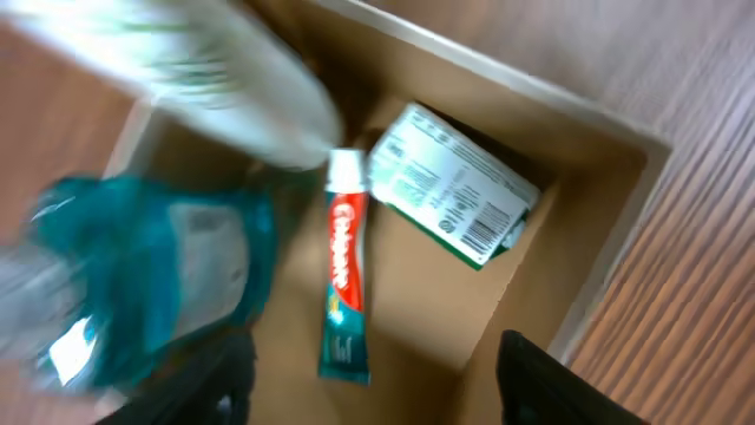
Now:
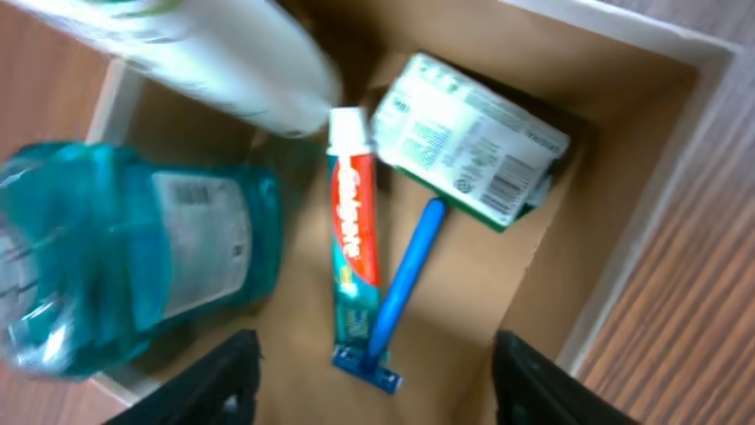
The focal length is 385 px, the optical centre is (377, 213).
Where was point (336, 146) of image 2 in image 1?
[335, 185]
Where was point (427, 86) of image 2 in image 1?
[420, 135]
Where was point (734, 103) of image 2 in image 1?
[676, 168]
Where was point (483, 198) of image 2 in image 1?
[463, 239]
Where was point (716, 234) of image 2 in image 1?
[660, 279]
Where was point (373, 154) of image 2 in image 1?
[367, 192]
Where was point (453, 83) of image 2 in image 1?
[443, 134]
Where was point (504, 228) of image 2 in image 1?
[480, 266]
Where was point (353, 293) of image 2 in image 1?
[339, 320]
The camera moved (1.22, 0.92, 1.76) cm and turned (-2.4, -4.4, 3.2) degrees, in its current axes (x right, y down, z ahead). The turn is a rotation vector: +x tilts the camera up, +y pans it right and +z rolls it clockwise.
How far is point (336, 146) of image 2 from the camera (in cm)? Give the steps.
Same point in image 1: (335, 185)
Lens distortion: small
Corrected for the turn = (335, 185) rotated by (2.4, 4.4, -3.2) degrees = (363, 170)
Disparity in x = 363 - 336 = 27 px
Pixels from centre = 363 - 377 = -14 px
Depth = (focal length * move right - pixels from centre * move ahead) / disparity = (385 * 1.22 - (-14) * 1.76) / 27 = (469.7 - (-24.64)) / 27 = 494.34 / 27 = 18.3 cm
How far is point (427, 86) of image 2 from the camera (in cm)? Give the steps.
Same point in image 1: (420, 135)
Lens distortion: small
Corrected for the turn = (420, 135) rotated by (2.4, 4.4, -3.2) degrees = (446, 114)
Disparity in y = 114 - 86 = 28 px
Pixels from centre = 114 - 213 = -99 px
Depth = (focal length * move down - pixels from centre * move ahead) / disparity = (385 * 0.92 - (-99) * 1.76) / 28 = (354.2 - (-174.24)) / 28 = 528.44 / 28 = 18.9 cm
